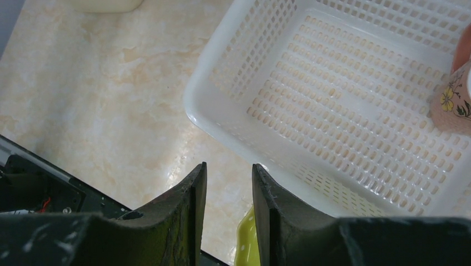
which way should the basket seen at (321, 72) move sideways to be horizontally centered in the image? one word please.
left
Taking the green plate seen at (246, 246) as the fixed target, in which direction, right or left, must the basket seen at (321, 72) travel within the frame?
left
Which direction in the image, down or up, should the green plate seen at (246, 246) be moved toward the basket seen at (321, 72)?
up
